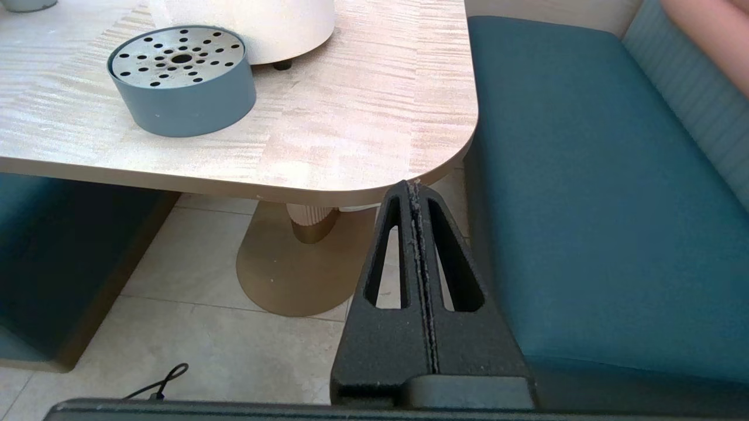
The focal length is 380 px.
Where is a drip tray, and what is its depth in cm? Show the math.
Position in the image: (182, 82)
Endpoints: (122, 96), (249, 64)
Size in the image = √((249 − 122)² + (96 − 64)²) = 131 px
Real size ≈ 11.4 cm
Distance from the camera = focal length × real size ÷ size in the image = 380 × 11.4 ÷ 131 = 33.1 cm
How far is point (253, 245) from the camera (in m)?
1.151
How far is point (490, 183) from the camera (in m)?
0.803
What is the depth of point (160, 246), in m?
1.145
